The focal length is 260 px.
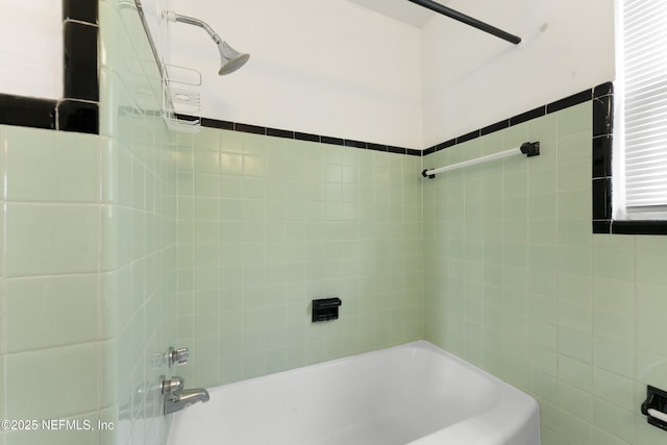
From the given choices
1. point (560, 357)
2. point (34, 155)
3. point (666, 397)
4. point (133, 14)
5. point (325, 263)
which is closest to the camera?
point (34, 155)

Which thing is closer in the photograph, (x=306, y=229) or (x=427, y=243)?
(x=306, y=229)

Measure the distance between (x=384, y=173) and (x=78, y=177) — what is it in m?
1.52

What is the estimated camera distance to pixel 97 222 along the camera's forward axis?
43 centimetres

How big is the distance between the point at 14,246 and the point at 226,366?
3.81 feet

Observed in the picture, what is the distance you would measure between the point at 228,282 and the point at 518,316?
141 cm

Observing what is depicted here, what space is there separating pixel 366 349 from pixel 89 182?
1620mm

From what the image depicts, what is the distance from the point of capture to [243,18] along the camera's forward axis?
1.36 meters

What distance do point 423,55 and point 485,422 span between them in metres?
2.08

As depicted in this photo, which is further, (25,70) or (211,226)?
(211,226)

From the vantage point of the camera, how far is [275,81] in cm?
144

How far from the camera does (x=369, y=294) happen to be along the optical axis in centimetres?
167

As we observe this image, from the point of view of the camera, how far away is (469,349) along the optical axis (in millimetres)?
1482

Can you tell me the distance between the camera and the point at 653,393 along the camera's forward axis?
833 mm

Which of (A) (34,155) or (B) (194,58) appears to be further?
(B) (194,58)

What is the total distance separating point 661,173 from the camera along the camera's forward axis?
2.81 feet

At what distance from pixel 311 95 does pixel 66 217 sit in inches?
53.2

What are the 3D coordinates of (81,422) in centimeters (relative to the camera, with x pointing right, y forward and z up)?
(-40, 42, -32)

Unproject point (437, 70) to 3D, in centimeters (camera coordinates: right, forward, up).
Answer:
(67, 171, 98)

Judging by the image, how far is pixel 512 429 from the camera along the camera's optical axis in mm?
1009

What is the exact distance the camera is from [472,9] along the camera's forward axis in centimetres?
147

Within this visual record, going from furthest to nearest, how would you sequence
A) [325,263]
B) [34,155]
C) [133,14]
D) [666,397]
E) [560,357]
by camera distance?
1. [325,263]
2. [560,357]
3. [666,397]
4. [133,14]
5. [34,155]

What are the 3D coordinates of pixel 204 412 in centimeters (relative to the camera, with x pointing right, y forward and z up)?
(-59, 121, -87)
